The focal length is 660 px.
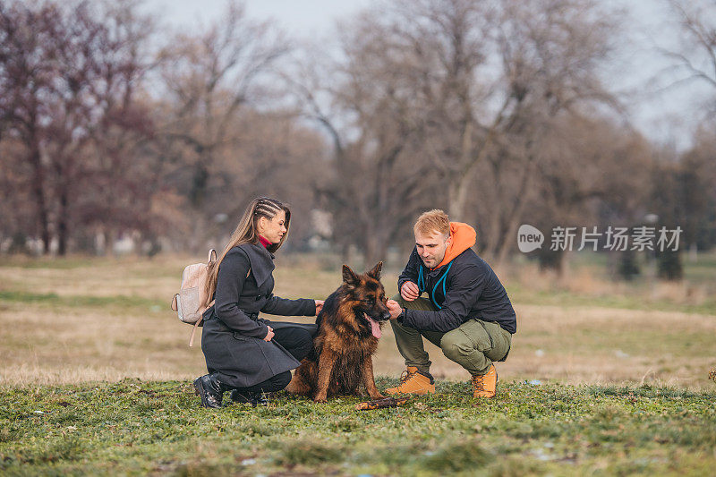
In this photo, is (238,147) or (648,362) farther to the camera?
(238,147)

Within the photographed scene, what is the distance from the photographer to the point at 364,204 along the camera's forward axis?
42875mm

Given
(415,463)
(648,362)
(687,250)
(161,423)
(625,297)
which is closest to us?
(415,463)

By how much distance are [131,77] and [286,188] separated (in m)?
14.0

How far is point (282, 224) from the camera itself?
637cm

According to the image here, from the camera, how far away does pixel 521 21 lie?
2892 cm

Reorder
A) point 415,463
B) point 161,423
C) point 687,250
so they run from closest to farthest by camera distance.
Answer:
point 415,463 → point 161,423 → point 687,250

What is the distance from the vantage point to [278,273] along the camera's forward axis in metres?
27.6

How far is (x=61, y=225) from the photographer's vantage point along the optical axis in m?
34.2

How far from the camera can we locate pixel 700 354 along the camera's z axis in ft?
45.9

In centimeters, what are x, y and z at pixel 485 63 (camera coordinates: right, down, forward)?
(586, -806, 3011)

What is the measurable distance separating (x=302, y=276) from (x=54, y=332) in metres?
12.9

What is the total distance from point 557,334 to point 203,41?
104 feet

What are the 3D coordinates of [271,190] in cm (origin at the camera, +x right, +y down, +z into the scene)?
(-621, -347, 4709)

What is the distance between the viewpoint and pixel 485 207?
42.0 meters

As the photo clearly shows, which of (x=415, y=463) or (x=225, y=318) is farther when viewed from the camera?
(x=225, y=318)

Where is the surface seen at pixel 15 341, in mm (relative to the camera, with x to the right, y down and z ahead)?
(-6873, 2066, 13156)

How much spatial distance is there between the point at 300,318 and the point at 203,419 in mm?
13326

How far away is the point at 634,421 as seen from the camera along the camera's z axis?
4.77 m

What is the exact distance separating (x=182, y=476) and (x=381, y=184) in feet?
128

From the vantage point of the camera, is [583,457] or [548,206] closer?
[583,457]

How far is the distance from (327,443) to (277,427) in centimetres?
81

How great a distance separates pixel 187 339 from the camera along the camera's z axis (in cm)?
1490
